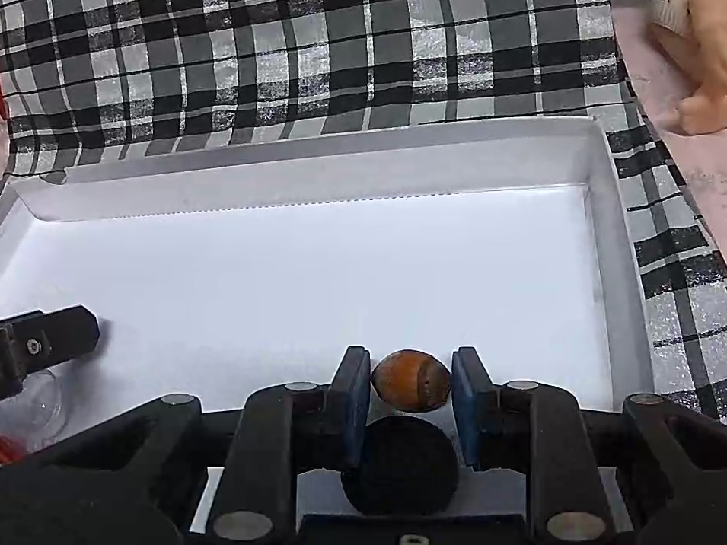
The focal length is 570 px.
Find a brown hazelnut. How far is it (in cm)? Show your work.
Location: (409, 381)
Opposite edges: (411, 349), (411, 412)
Apparent span = 412 - 349 = 63 px
Actual span ~ 1.8 cm
Depth = focal length * actual span / apparent span = 570 * 1.8 / 63 = 16.3 cm
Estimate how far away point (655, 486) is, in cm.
6.7
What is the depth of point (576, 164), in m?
0.205
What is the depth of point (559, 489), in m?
0.064
